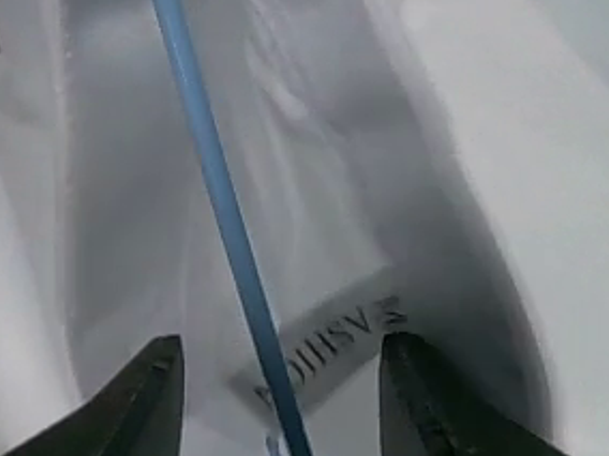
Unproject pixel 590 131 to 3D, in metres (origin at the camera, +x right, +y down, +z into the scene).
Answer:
(0.114, -0.038, 0.337)

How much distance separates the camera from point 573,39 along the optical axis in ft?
1.145

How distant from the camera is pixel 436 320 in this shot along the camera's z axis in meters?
0.139

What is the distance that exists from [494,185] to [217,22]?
0.736 feet

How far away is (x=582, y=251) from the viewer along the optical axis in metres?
0.326

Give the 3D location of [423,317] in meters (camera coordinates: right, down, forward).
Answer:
(0.020, 0.015, 0.141)

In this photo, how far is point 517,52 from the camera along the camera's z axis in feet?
1.156

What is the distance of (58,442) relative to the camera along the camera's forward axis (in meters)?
0.096

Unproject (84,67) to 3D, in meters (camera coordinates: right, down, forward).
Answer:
(-0.034, -0.025, 0.129)

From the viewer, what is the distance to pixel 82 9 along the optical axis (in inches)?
4.90

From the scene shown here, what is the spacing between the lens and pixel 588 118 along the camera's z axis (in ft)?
1.112

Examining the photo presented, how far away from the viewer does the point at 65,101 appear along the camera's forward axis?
13.0cm

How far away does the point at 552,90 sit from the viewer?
1.131 ft
